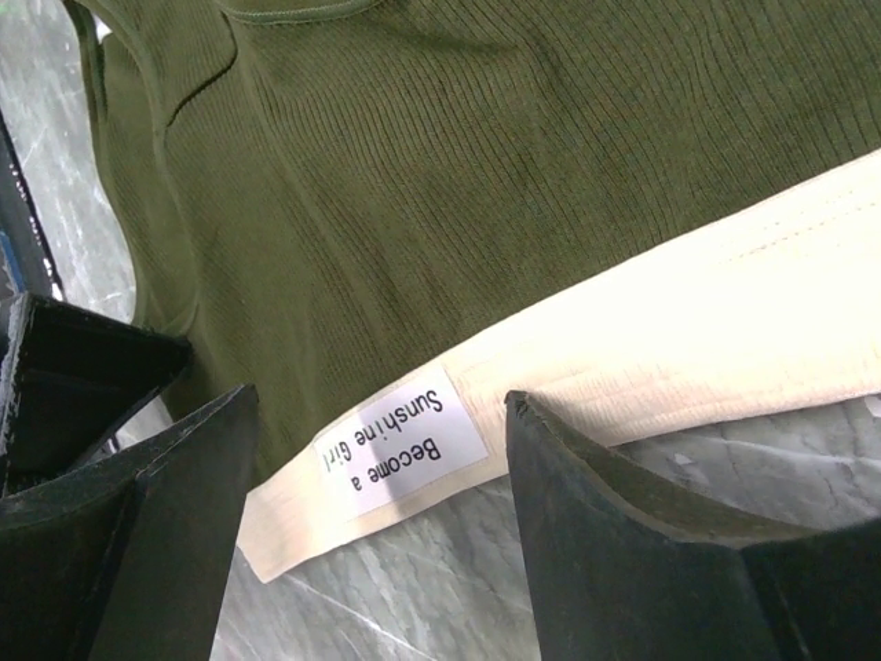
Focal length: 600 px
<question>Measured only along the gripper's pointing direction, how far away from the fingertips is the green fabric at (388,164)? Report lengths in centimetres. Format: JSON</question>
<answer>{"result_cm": 5.0}</answer>
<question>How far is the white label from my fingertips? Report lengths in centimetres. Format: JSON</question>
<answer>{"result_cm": 3.2}</answer>
